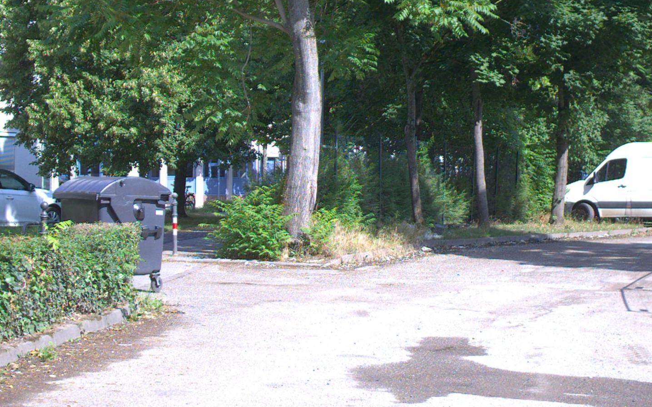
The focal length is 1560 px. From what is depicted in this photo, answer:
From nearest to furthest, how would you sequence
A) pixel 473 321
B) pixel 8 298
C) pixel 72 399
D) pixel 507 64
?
pixel 72 399 < pixel 8 298 < pixel 473 321 < pixel 507 64

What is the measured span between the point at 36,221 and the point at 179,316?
1597 cm

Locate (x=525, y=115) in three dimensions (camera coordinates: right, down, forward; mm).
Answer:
(5167, -2276, 40382)

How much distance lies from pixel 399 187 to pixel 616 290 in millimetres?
8746

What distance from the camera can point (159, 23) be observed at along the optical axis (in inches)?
992

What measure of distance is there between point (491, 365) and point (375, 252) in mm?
12472

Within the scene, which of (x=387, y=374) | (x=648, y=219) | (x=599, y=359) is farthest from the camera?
(x=648, y=219)

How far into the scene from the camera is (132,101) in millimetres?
40499

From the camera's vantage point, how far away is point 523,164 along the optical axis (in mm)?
45299

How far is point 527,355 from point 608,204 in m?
34.0

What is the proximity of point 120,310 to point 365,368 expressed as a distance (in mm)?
3144

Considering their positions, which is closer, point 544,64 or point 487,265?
point 487,265

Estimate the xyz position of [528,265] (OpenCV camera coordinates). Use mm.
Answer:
(3686, 1127, 28441)

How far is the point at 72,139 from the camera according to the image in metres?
40.7

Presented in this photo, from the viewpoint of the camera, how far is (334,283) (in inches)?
930

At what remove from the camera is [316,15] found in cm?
2516

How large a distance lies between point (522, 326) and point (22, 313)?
7160 mm

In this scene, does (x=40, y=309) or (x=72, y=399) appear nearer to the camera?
(x=72, y=399)

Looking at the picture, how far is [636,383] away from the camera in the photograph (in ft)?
43.1

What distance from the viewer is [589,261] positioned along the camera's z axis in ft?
98.8

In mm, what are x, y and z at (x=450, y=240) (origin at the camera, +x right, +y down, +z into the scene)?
(2622, 775, 32760)

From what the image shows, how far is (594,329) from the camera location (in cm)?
1777

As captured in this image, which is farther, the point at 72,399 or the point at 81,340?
the point at 81,340
